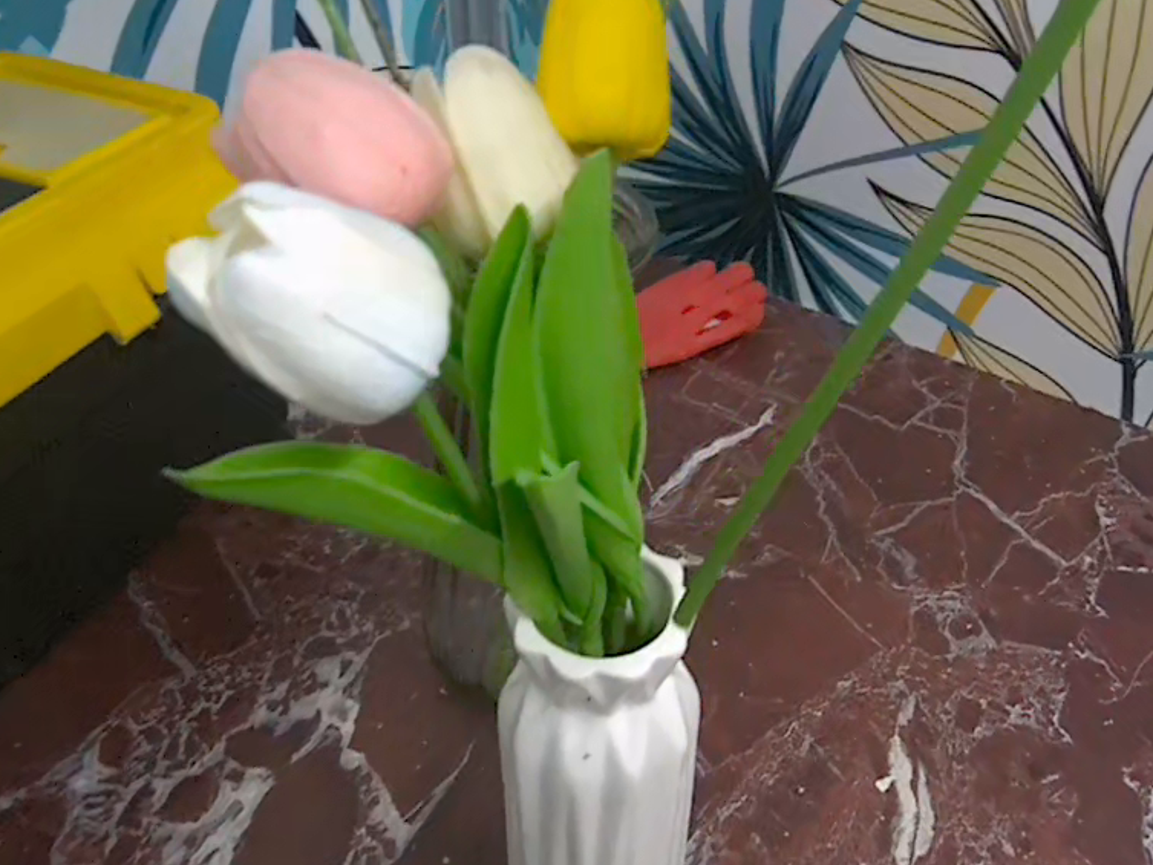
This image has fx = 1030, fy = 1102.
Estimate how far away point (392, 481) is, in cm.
22.1
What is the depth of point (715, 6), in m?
0.761
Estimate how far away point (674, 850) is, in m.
0.335
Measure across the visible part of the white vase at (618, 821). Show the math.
True span ≈ 5.5 cm
Edge pixels: (507, 812), (686, 827)
Span in pixels = sqrt((686 - 507)^2 + (827 - 812)^2) = 180 px
